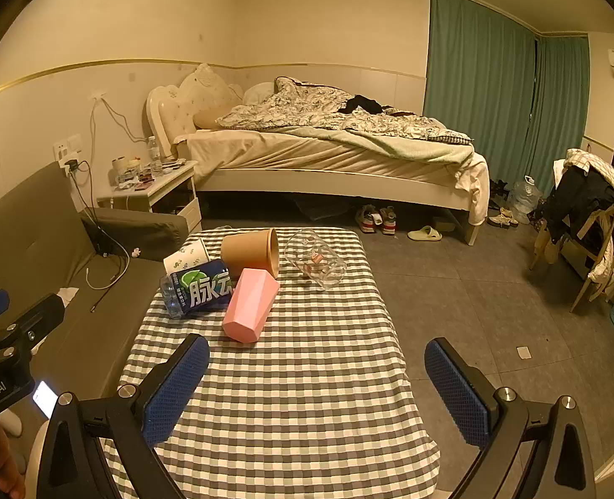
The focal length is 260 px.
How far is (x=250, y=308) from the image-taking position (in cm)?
33.3

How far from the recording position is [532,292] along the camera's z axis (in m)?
1.128

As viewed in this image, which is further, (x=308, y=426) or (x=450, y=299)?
(x=450, y=299)

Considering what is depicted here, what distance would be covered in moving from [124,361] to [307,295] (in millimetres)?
546

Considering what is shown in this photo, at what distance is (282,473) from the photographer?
195 millimetres

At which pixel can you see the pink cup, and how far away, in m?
(251, 306), 0.336 m

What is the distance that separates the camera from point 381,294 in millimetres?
1156

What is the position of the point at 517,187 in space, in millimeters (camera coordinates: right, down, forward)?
(2145, -671, 1951)

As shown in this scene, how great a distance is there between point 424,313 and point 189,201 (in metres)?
1.411

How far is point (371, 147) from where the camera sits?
1.295 m

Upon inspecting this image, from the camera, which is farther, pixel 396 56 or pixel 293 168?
pixel 396 56

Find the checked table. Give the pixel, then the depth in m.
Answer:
[302, 400], 0.274 m

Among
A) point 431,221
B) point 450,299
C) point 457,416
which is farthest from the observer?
point 431,221

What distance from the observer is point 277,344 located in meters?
0.344

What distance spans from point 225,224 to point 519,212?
104.17 inches

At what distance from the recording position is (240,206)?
1.871 metres

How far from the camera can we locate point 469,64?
1987mm

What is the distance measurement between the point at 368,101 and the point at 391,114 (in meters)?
0.218

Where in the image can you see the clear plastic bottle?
(199, 289)

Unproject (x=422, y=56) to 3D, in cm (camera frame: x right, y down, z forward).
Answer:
(122.0, -214.1, 202.6)
